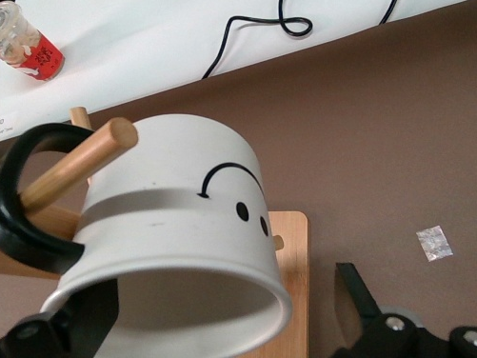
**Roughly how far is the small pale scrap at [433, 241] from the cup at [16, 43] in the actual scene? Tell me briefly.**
About 67cm apart.

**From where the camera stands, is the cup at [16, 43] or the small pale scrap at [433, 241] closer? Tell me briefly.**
The small pale scrap, by the look of it.

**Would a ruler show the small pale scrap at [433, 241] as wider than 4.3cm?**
no

